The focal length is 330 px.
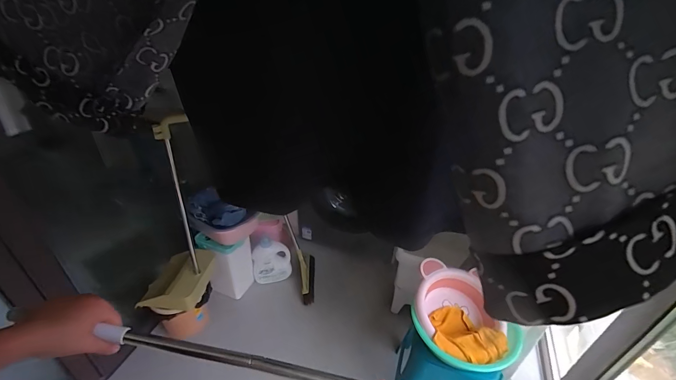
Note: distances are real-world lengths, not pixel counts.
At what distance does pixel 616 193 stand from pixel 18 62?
22.9 cm

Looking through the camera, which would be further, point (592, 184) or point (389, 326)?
point (389, 326)

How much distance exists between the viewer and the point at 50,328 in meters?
0.423

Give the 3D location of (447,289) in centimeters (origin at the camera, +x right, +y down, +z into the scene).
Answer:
(38.0, 34.5, 113.6)

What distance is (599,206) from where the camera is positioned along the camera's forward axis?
72mm

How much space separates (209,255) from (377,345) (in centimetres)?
86.6

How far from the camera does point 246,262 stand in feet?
4.951

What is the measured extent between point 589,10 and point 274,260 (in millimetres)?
1662

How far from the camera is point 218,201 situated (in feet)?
4.624

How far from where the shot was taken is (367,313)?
1.573 metres

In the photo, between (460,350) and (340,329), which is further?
(340,329)

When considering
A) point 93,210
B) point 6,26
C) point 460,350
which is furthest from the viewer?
point 93,210

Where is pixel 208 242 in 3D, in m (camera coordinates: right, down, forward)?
(-0.571, 0.231, 1.446)

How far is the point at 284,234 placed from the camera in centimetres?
188.2

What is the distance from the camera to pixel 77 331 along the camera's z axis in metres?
0.441

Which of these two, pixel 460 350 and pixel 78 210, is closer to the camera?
pixel 460 350

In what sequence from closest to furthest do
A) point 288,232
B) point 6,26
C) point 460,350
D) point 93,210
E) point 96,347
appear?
point 6,26
point 96,347
point 460,350
point 93,210
point 288,232

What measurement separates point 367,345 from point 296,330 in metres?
0.344

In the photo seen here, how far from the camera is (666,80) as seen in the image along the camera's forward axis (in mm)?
68

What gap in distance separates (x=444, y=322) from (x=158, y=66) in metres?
1.145

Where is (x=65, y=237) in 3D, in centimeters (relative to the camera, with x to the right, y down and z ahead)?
(-119.9, 21.0, 145.5)

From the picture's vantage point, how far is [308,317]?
5.185ft

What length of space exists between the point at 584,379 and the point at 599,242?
4.411 feet
